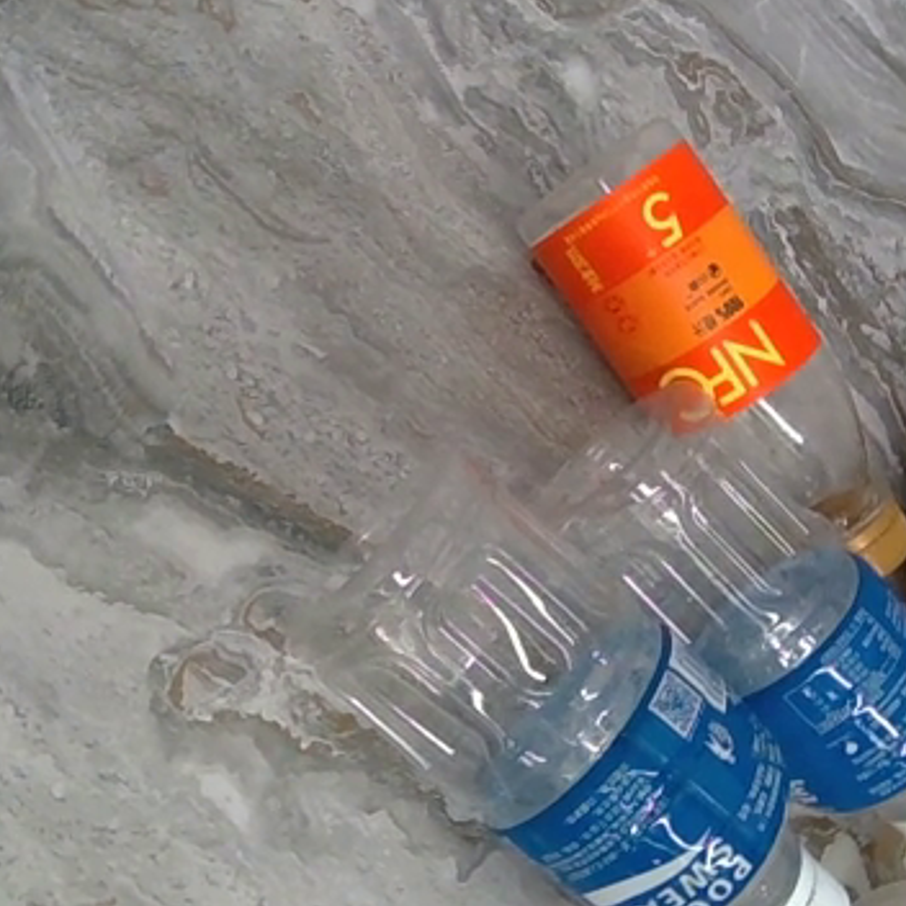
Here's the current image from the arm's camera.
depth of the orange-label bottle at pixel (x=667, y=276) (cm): 29.5
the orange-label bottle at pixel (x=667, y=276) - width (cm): 5.7
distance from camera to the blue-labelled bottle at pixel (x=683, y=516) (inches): 10.4
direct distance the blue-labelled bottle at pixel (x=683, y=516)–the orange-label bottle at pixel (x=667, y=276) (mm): 73
